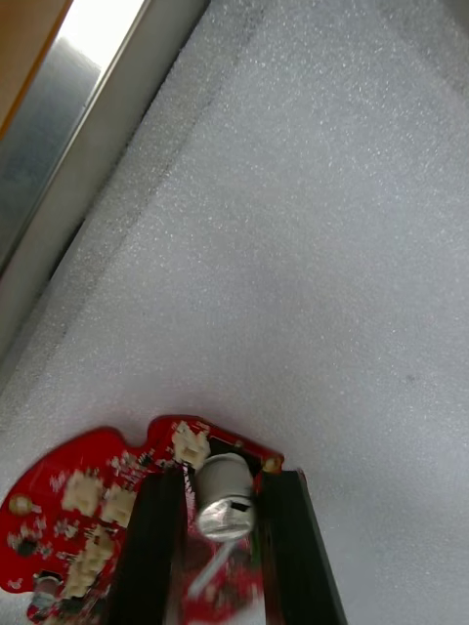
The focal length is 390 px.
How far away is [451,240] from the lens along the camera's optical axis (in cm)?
10.8

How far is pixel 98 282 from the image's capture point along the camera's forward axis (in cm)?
10.1

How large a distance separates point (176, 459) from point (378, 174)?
0.10 m

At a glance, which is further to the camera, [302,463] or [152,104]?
[302,463]

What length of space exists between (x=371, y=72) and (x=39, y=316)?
0.343 feet

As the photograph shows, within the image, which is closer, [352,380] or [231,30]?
[231,30]

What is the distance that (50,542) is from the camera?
0.374 ft

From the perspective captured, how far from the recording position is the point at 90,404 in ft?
0.36

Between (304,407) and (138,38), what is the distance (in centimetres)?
10.3

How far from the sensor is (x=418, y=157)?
100 mm

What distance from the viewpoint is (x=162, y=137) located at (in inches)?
3.70

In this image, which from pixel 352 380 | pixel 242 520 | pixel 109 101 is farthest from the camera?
pixel 352 380

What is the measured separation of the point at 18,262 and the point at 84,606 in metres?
0.11

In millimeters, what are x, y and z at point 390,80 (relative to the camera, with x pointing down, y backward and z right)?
(-55, -95, 41)

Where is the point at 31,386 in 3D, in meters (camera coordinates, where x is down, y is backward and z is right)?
(0.023, -0.106, -0.054)

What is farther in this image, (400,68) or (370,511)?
(370,511)

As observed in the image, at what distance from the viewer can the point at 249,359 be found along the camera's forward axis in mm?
112

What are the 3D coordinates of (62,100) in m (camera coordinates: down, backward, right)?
(-0.037, -0.069, -0.030)

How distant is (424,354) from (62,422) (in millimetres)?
110

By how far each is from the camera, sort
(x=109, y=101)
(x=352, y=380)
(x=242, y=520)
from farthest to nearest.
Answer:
1. (x=352, y=380)
2. (x=242, y=520)
3. (x=109, y=101)

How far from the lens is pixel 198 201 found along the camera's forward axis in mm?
99

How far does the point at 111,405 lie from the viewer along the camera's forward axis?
0.364 feet

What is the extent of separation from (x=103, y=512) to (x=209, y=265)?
0.08m
